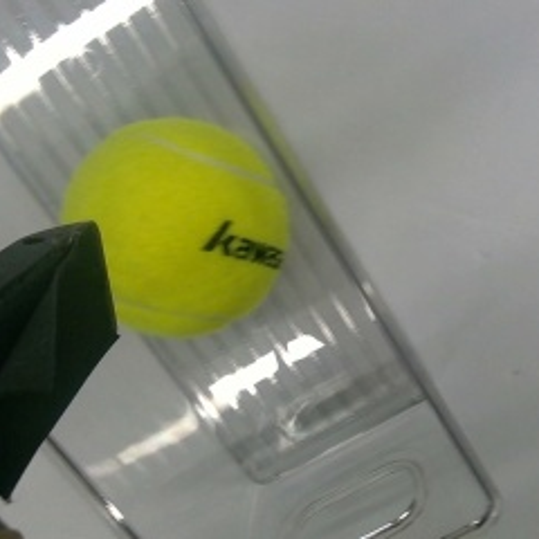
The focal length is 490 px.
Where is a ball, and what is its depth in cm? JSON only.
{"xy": [174, 227], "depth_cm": 12.5}
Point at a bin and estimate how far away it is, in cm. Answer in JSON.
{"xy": [349, 371], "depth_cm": 20.8}
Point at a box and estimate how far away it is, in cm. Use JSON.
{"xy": [349, 448], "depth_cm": 21.7}
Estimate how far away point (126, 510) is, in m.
0.222
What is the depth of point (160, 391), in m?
0.207
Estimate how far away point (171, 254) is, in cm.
12.6
